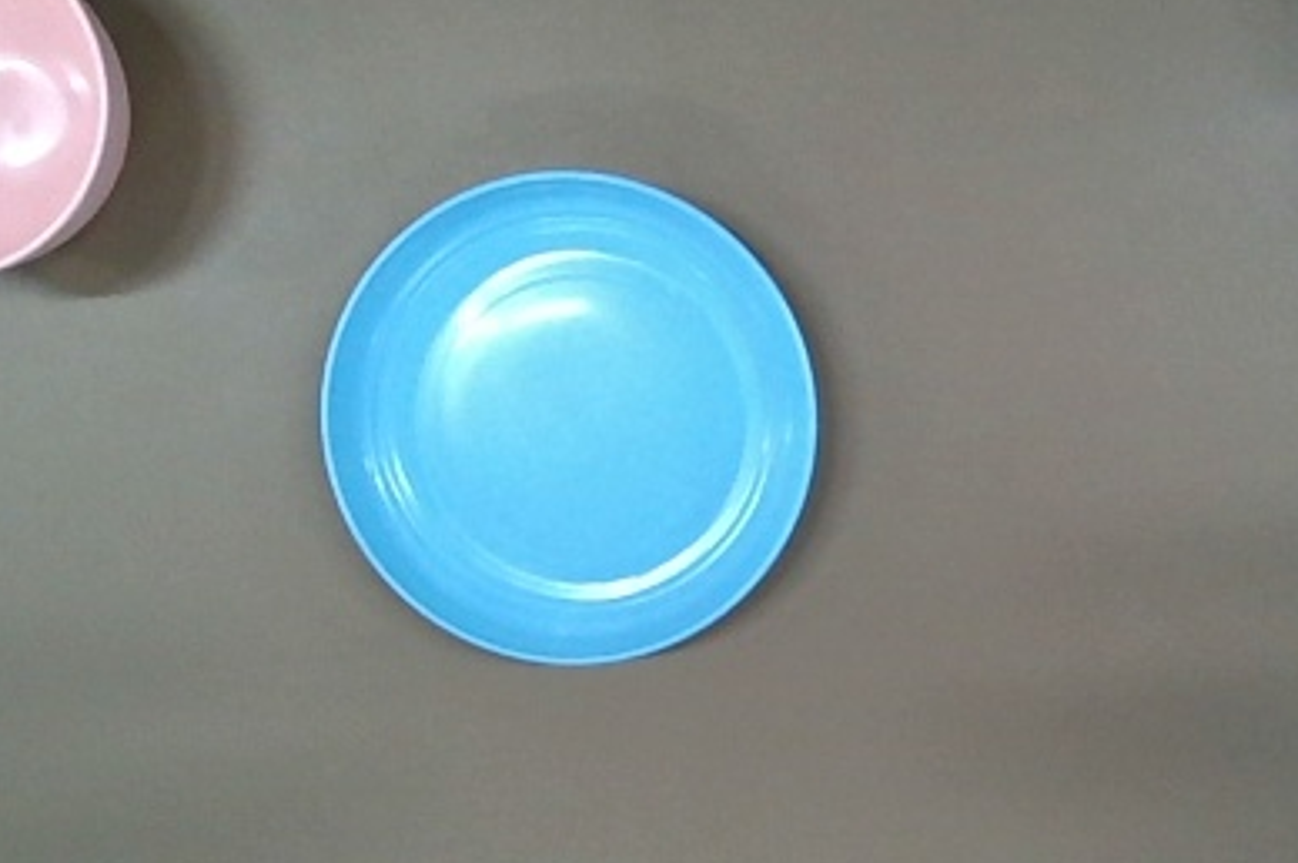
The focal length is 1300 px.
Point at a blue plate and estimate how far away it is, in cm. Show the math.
Pixel: (570, 406)
Endpoints: (322, 418), (814, 418)
Size in the image = 814 - 322 = 492 px
Real size ≈ 20.0 cm
Depth = focal length · real size / size in the image = 1300 · 20.0 / 492 = 52.8 cm
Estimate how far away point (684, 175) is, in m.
0.54
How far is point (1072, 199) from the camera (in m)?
0.54
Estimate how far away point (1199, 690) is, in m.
0.56
